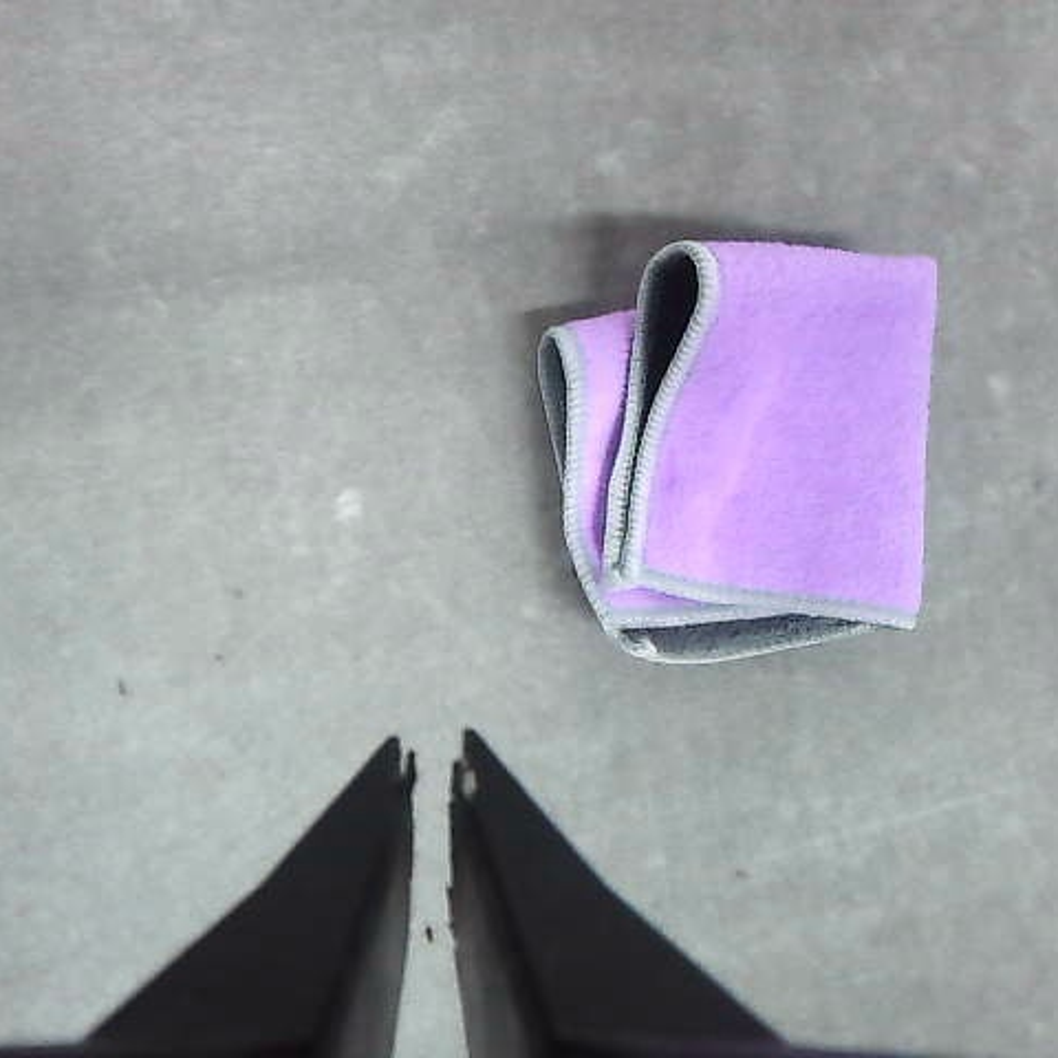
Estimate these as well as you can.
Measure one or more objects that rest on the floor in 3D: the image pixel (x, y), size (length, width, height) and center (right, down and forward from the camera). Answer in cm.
purple cloth: [741, 450], [13.5, 12.7, 5.2], [7.6, -2.2, 33.5] cm

